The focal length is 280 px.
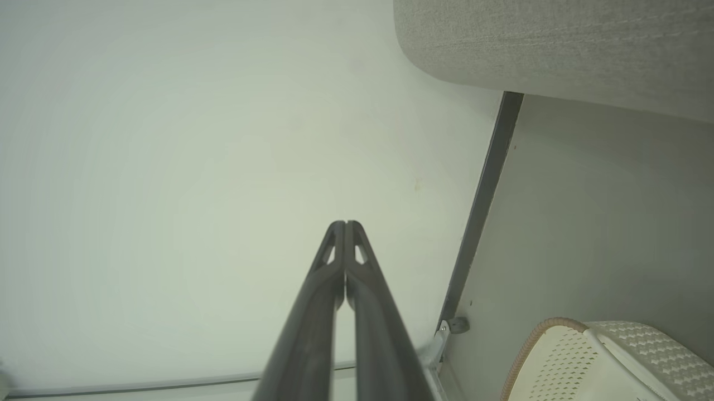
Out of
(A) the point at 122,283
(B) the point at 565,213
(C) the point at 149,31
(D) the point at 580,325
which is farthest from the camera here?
(A) the point at 122,283

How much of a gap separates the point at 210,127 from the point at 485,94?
54.9cm

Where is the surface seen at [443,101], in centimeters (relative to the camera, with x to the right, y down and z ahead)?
(17.4, -24.5, 55.0)

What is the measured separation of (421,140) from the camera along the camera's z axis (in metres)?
0.586

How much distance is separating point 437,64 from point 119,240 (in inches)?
27.32

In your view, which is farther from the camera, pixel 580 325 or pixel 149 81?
pixel 149 81

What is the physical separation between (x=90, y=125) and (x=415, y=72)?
59.0 cm

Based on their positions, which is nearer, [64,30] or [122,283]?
[64,30]

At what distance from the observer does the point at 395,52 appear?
1.604ft

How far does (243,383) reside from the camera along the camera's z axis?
857 millimetres

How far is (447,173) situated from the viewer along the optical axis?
63.9 centimetres

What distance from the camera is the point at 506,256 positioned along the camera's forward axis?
66.6cm

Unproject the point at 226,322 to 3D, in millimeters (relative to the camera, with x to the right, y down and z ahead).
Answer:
(-367, 285, 754)

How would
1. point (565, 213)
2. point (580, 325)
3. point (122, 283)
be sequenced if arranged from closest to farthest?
point (580, 325) < point (565, 213) < point (122, 283)

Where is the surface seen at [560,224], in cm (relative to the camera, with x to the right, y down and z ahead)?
(39.4, 0.6, 51.8)

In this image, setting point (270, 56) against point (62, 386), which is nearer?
point (270, 56)

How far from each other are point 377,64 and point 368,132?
0.123 metres

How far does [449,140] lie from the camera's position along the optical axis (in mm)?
597

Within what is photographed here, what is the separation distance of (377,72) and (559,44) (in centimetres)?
39.5

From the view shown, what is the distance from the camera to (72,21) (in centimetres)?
37.4

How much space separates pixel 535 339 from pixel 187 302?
764mm

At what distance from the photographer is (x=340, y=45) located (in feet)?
1.542

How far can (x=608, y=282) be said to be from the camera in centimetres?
43.2
